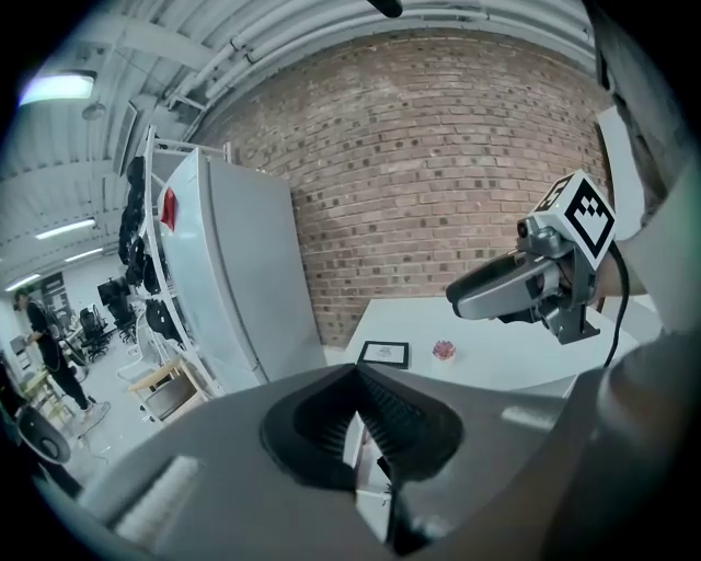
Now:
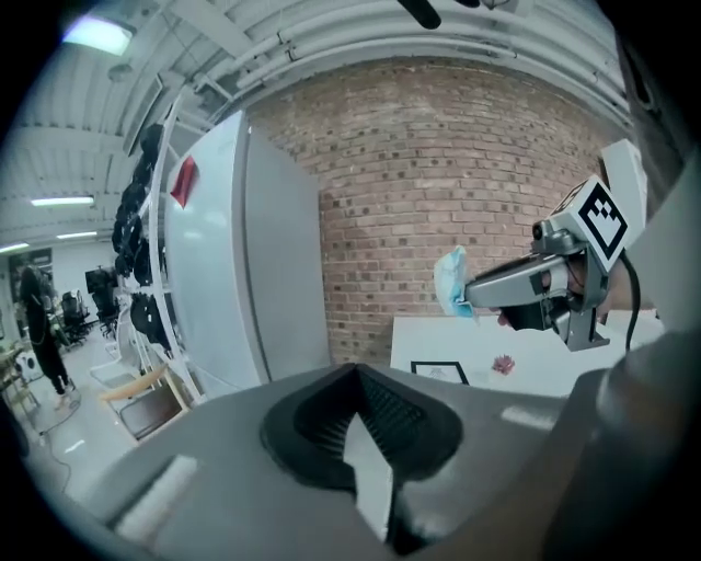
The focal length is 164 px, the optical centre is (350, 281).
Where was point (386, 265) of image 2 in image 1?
[359, 252]
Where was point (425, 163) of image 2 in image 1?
[389, 147]
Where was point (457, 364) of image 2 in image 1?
[406, 345]
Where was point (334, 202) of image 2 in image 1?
[307, 196]
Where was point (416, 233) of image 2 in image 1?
[385, 219]
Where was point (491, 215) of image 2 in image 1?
[463, 193]
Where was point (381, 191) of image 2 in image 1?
[348, 181]
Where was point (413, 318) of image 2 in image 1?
[388, 299]
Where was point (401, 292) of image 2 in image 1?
[375, 275]
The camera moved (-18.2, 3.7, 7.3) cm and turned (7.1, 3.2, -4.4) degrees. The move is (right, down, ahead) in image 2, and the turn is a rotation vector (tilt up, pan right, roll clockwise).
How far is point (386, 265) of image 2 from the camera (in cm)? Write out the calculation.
Match in image 1: (359, 252)
Lens distortion: small
Without the rotation = (359, 252) rotated by (-7.1, -3.2, 4.4) degrees = (351, 273)
Disparity in x = 351 − 386 = -35 px
Pixels from centre = 351 − 350 = 1 px
Depth = (focal length × move right − pixels from centre × move ahead) / disparity = (164 × (-18.2) − 1 × 7.3) / (-35) = (-2984.8 − 7.3) / (-35) = -2992.1 / (-35) = 85.5 cm
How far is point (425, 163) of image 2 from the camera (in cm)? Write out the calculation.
Match in image 1: (389, 147)
Lens distortion: too large to triangulate
Depth by eye ≈ 69.9 cm
